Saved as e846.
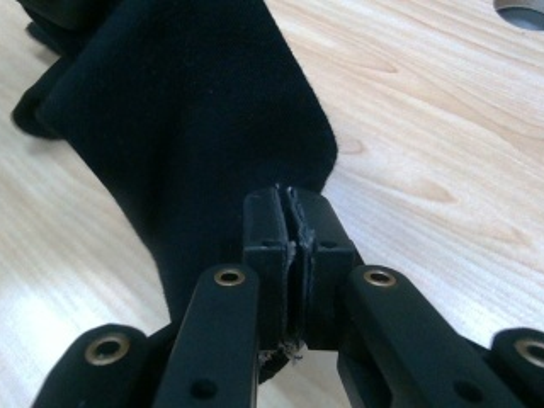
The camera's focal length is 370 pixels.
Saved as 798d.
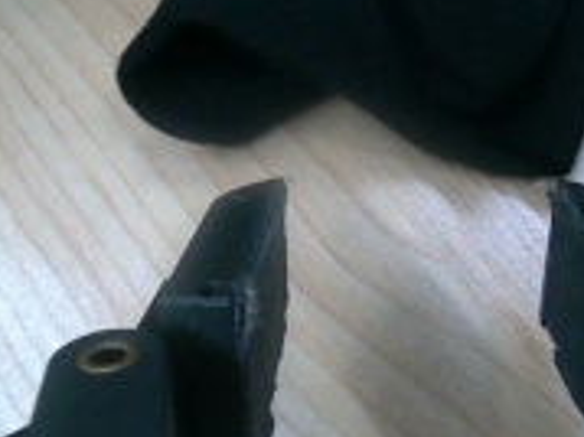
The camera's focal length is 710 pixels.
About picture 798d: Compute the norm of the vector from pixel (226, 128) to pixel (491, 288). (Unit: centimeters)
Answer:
approx. 6.0 centimeters
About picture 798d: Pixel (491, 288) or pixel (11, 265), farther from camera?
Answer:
pixel (11, 265)
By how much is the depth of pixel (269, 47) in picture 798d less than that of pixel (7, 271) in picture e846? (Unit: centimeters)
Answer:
4.7 centimeters
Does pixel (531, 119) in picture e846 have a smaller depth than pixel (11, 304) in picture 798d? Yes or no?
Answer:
no
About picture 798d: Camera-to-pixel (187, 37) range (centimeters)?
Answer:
approx. 14.2 centimeters
